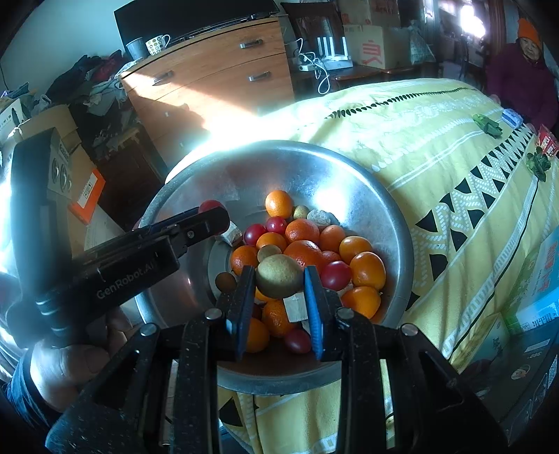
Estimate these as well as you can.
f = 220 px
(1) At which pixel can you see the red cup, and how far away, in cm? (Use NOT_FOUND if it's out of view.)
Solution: NOT_FOUND
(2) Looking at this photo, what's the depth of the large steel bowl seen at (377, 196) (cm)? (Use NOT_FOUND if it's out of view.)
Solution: 22.1cm or so.
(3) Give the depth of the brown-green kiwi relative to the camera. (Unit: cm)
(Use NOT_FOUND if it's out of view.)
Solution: About 10.4cm.
